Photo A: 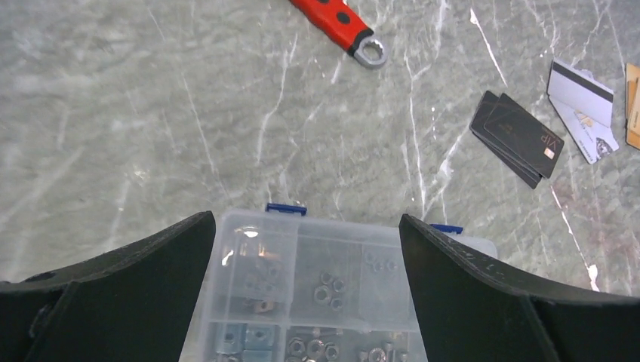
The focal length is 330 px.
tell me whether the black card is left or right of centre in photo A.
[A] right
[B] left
A
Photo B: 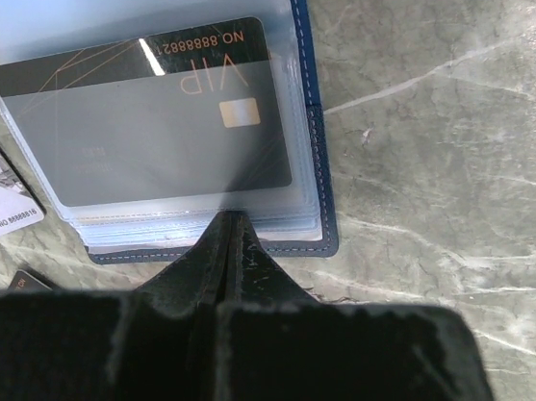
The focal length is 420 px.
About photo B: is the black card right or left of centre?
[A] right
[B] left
B
